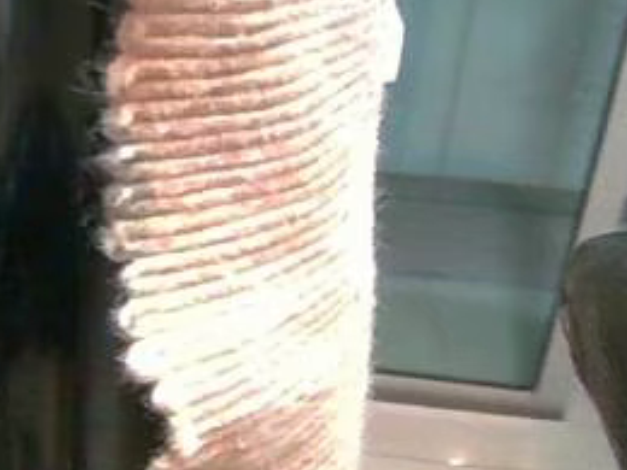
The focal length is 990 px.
**Question:** How far away does pixel (348, 235) sit from the point where this was shot in centimetres?
**Answer:** It's 8.9 cm away.

**Question:** Camera-to-hanging beige woven cloth located at (256, 54) range in centimetres?
**Answer:** That's 7.4 cm.

**Question:** Find the depth of pixel (116, 326). Measure in centimetres.
**Answer:** Close to 7.8 cm.

**Question:** the depth at pixel (237, 49) in centimetres?
**Answer:** About 7.3 cm.

**Question:** What's the z-distance of pixel (143, 196) from the camera in centimetres?
**Answer:** It's about 7.4 cm away.

**Question:** Where along the depth axis is pixel (280, 324), counting from the camera in centimetres?
**Answer:** 8.6 cm.

